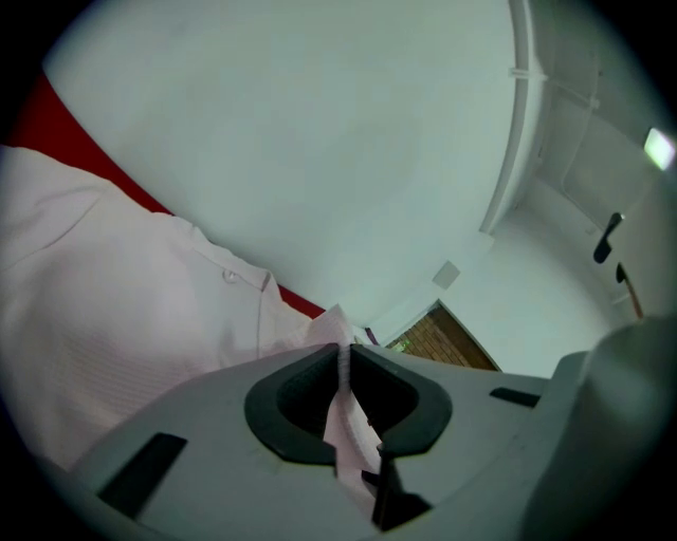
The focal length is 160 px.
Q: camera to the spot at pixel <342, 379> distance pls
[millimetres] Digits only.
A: 97
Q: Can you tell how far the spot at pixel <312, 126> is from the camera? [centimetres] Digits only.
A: 21.0
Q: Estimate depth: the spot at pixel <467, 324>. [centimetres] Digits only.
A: 105.0
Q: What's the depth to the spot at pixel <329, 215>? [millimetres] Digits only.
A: 353
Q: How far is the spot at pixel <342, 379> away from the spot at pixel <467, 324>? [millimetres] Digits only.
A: 1435
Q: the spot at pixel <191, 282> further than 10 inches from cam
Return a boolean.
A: False
